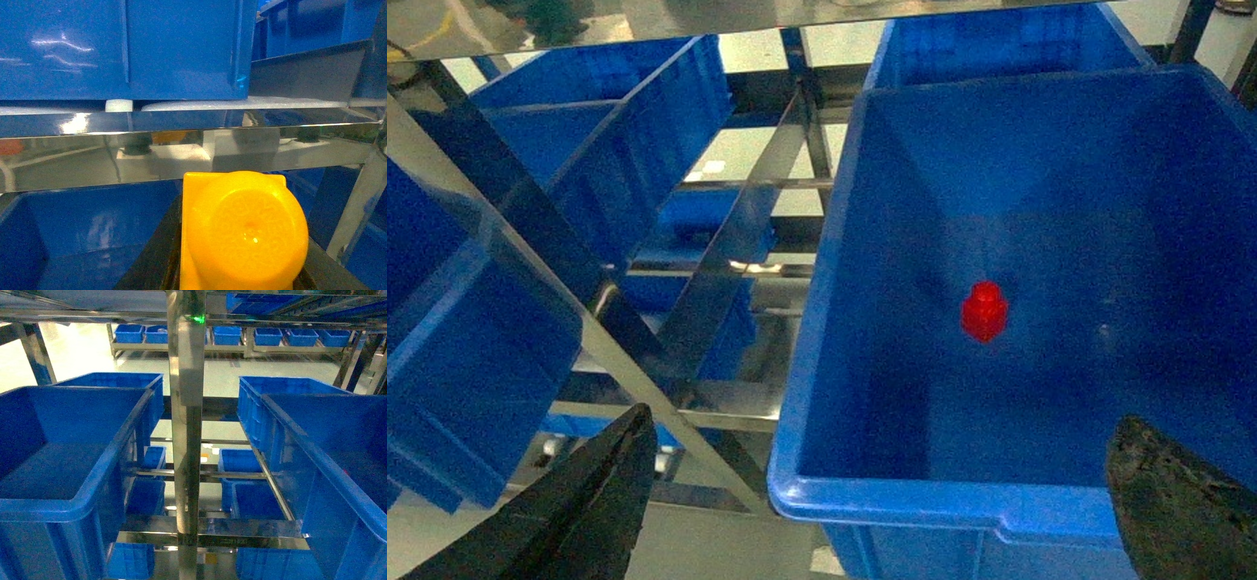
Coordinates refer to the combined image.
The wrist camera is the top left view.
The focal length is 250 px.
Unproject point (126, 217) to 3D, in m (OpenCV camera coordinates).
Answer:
(-0.172, 0.161, 0.588)

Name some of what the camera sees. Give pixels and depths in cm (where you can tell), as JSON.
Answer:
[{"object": "steel rail", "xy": [181, 154]}, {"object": "yellow block", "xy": [241, 232], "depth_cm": 6.0}]

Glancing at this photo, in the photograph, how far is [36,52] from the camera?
193 mm

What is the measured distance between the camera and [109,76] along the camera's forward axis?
8.24 inches

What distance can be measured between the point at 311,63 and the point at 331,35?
96 mm

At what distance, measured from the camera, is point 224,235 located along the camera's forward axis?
0.060 metres

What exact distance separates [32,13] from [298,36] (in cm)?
40.3

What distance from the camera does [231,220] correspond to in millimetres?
61

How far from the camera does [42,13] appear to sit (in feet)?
0.610

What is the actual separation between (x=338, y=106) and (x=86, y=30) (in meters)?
0.234

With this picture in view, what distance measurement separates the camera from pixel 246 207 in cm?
6.1

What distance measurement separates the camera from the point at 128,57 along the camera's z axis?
20.7 cm

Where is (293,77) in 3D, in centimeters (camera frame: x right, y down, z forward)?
(13.1, -10.1, 33.8)

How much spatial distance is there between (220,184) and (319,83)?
0.892 ft

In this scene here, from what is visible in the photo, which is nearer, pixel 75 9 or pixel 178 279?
pixel 178 279

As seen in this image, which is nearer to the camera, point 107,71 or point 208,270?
point 208,270

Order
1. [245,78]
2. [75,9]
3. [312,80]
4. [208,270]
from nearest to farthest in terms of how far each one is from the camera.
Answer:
[208,270], [75,9], [245,78], [312,80]

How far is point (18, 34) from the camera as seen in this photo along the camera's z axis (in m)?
0.187
